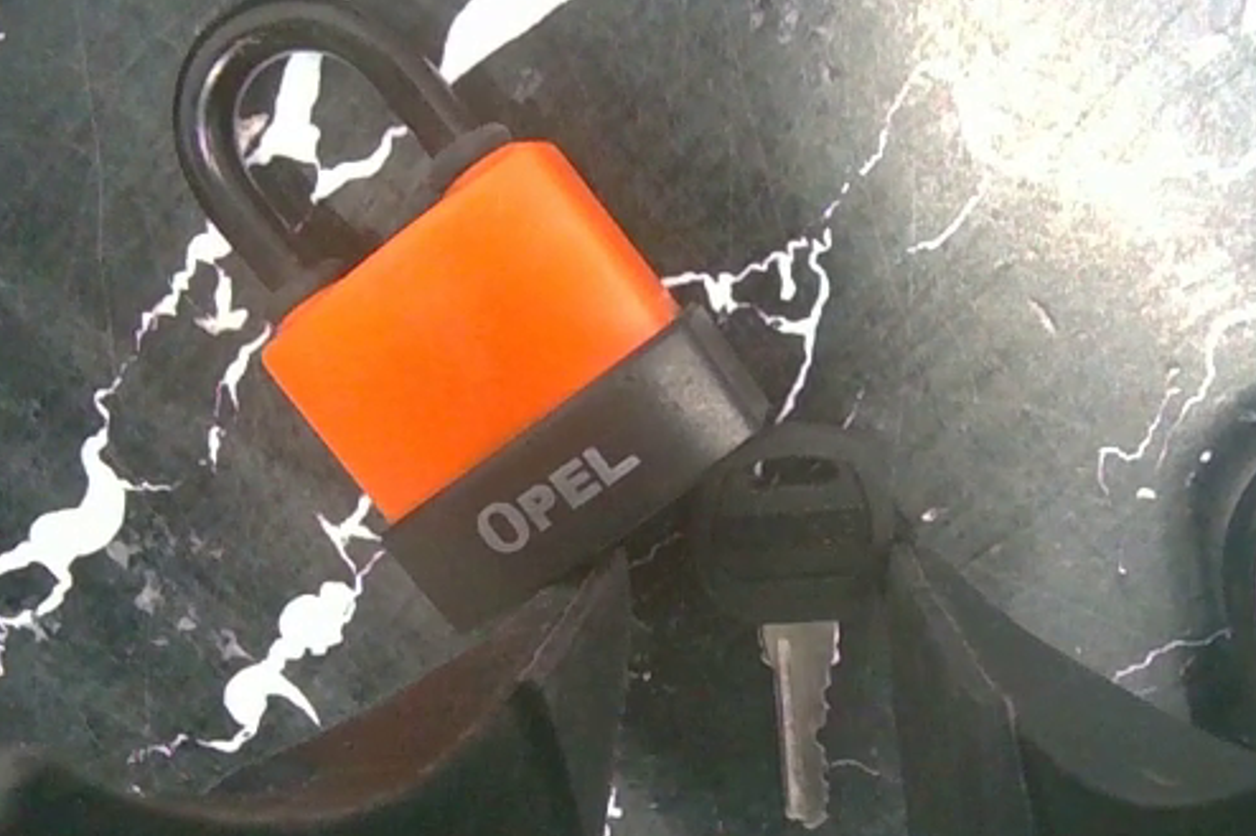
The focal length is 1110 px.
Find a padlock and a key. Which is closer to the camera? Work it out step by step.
Padlock: pixel (497, 367), depth ≈ 12.2 cm
Key: pixel (789, 529), depth ≈ 14.7 cm
Depths: 12.2 < 14.7
Closer to the camera: padlock
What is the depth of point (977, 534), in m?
0.151
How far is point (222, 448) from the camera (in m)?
0.147
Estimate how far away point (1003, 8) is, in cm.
13.0
